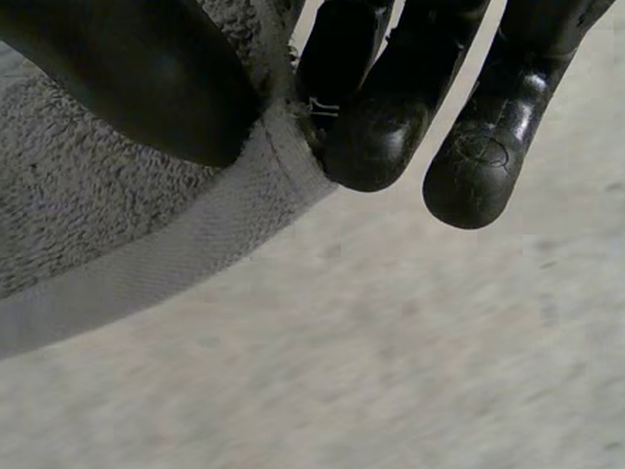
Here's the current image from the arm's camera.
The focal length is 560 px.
i need the depth for the point at (556, 329)
Use mm. No need to be exact. 640 millimeters
So how far away from us is the point at (257, 287) in this picture, in mm? No need to be exact. 562 millimeters
What's the camera depth reading for the point at (401, 397), in mm? No need to be exact. 590 millimeters
Give me the range from the camera to the point at (343, 353). Use mm. No need to be exact. 578 millimeters
At what distance from the camera does the point at (148, 445) appear, in mm? No need to be exact. 522 millimeters
What's the depth to the point at (571, 287), in mm? No need to be exact. 649 millimeters
Please verify whether the lens is less than 400 millimeters from the point at (604, 269). Write 1 for yes and 0 for no. 0
Could you tell me how far apart the point at (401, 397) and the point at (257, 287) really are, in mm? No need to be exact. 190 millimeters
